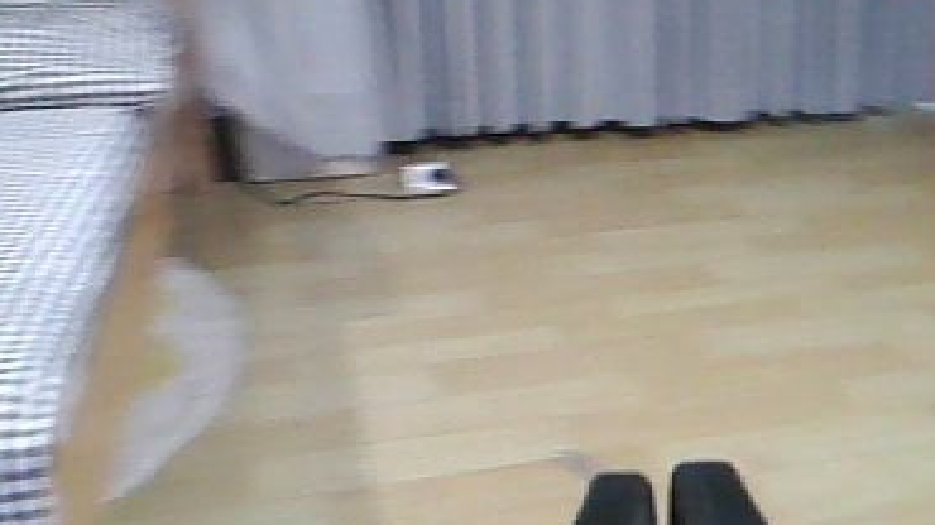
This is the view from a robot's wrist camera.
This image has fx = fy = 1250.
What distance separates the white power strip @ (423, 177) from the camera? The white power strip @ (423, 177) sits about 291.3 centimetres away.
